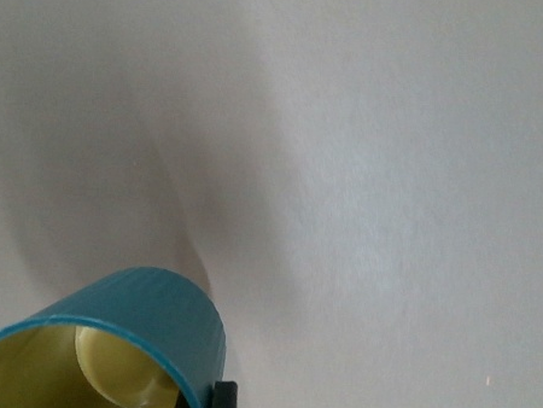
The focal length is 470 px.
How far back from the lens is point (30, 146)?
[A] 12.4 centimeters
[B] 23.9 centimeters
B

How far back from the lens is point (5, 145)?
[A] 7.0 centimeters
[B] 12.9 centimeters
[C] 23.9 centimeters
[D] 3.8 centimeters
C

How far back from the lens is point (86, 56)?
[A] 15.6 centimeters
[B] 10.3 centimeters
[C] 23.5 centimeters
C

How far back from the lens is point (477, 116)?
[A] 24.0 centimeters
[B] 13.1 centimeters
A

How far back from the lens is point (386, 157)?
[A] 24.2 centimeters
[B] 12.7 centimeters
A

How far back from the lens is point (498, 34)?
[A] 16.0 centimeters
[B] 23.6 centimeters
B

Please estimate how far point (371, 295) lies from point (86, 56).
[A] 4.1 centimeters
[B] 19.2 centimeters
[C] 8.9 centimeters
[D] 1.9 centimeters
B

Please compute the straight-line distance between point (386, 157) and point (5, 145).
[A] 19.9 centimeters
[B] 9.6 centimeters
A

